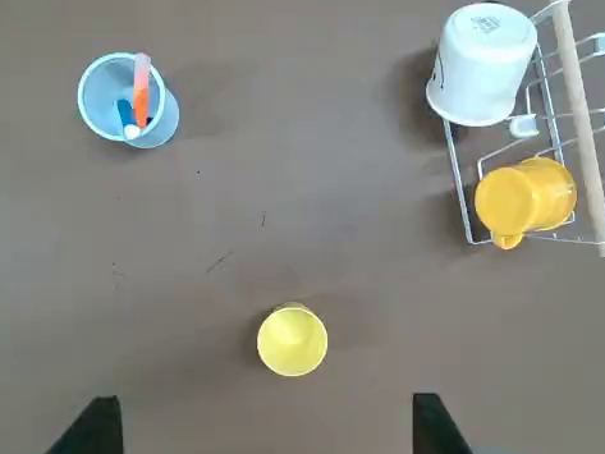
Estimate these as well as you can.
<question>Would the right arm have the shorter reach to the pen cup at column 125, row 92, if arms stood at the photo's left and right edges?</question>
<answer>No.</answer>
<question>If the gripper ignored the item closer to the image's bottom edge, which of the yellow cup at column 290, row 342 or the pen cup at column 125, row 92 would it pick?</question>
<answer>The pen cup.</answer>
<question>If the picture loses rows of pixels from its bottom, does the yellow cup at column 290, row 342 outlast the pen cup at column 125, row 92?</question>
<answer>No.</answer>
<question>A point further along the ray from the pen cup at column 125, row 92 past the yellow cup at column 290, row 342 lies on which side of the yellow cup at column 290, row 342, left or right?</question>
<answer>Right.</answer>
